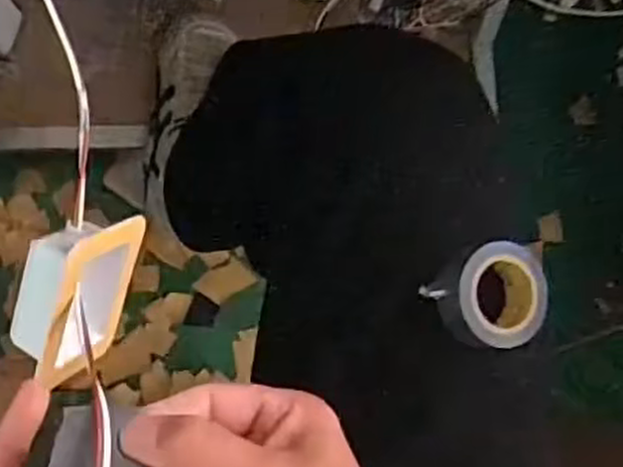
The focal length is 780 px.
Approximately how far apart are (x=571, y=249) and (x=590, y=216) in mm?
53

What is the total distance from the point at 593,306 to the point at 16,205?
2.458 ft

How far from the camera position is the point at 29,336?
1.117 ft

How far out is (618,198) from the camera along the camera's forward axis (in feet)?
3.413

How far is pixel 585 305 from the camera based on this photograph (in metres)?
1.088

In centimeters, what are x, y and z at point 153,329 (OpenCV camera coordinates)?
(-19.5, 11.8, 94.3)

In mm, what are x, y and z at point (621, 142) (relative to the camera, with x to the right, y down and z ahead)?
(375, -111, 1014)

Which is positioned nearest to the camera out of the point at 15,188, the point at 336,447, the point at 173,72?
the point at 336,447

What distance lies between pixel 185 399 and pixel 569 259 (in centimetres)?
89.9

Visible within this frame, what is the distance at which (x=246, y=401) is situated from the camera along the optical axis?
31.1 centimetres

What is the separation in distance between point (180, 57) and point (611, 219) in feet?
1.956

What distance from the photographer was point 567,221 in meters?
1.121

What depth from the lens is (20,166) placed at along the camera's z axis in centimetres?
89.1

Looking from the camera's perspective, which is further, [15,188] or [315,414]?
[15,188]

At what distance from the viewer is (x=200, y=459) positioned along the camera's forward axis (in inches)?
10.71

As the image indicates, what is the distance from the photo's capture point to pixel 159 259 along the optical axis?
94.1 cm

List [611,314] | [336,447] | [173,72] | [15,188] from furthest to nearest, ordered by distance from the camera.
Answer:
[611,314] → [15,188] → [173,72] → [336,447]

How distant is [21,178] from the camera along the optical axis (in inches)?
35.25

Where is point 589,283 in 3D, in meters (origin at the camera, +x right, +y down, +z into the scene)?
(0.363, 0.066, 1.084)

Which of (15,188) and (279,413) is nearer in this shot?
(279,413)

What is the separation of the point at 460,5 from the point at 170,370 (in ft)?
1.741

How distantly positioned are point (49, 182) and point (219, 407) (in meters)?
0.670
